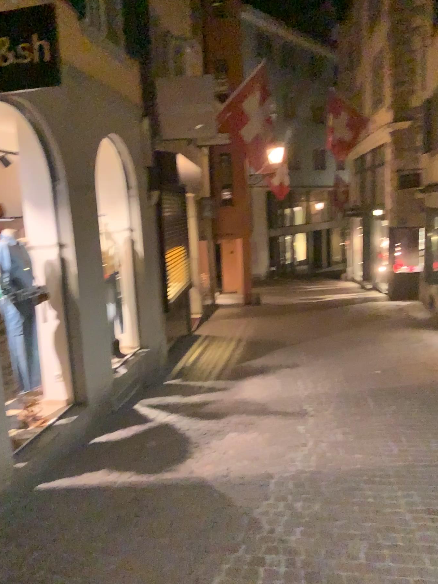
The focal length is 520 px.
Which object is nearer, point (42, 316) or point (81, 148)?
point (42, 316)

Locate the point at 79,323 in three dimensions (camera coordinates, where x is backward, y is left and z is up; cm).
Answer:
(-473, 127, -29)

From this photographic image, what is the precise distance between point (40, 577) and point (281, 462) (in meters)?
1.93

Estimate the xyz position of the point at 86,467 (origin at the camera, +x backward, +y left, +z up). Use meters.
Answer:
(-3.97, 1.01, -1.34)

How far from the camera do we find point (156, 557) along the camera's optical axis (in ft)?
9.13

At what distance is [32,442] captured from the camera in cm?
395

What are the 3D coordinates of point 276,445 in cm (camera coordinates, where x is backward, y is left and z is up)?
(-431, -48, -127)

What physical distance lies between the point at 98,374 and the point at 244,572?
2.73 m

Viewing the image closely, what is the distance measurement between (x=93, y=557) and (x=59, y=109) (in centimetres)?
350

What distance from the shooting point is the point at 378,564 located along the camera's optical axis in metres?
2.67

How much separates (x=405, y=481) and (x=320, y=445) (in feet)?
2.69

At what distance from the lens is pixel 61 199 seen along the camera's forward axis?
14.8 ft

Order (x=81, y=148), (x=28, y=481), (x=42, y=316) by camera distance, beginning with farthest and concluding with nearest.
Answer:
(x=81, y=148)
(x=42, y=316)
(x=28, y=481)

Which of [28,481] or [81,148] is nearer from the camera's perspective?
[28,481]

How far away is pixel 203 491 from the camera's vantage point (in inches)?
139

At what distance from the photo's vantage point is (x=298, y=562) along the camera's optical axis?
271cm

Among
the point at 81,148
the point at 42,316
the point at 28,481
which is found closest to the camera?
the point at 28,481

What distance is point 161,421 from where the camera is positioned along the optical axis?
4.96 metres

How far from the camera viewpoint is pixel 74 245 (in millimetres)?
4642

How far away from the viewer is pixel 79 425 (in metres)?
4.64

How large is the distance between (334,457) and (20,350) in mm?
2603

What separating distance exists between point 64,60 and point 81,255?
1.76 m
